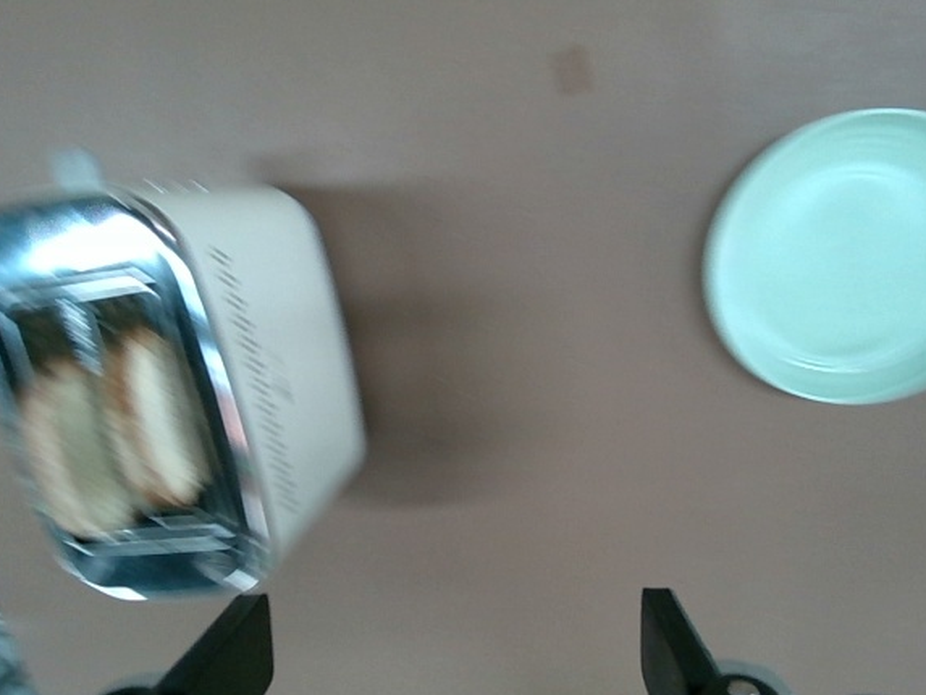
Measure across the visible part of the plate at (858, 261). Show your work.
Real size ≈ 20.0 cm
Opposite edges: (858, 112), (858, 403)
Size in pixels = 403 - 112 = 291 px
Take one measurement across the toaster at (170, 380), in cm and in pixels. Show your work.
Real size ≈ 24.0 cm
Opposite edges: (127, 189), (219, 591)
Size in pixels = sqrt((219 - 127)^2 + (591 - 189)^2) = 412 px
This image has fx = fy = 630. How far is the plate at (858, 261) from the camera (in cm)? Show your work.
Depth = focal length * real size / size in pixels = 630 * 20.0 / 291 = 43.3 cm
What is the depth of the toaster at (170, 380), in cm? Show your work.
Depth = focal length * real size / size in pixels = 630 * 24.0 / 412 = 36.7 cm
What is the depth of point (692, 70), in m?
0.424
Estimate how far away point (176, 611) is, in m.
0.636
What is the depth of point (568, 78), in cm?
43.7
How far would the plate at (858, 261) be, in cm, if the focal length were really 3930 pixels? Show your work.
Depth = focal length * real size / size in pixels = 3930 * 20.0 / 291 = 270.1 cm
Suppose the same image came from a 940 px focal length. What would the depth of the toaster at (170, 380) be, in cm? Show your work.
Depth = focal length * real size / size in pixels = 940 * 24.0 / 412 = 54.8 cm
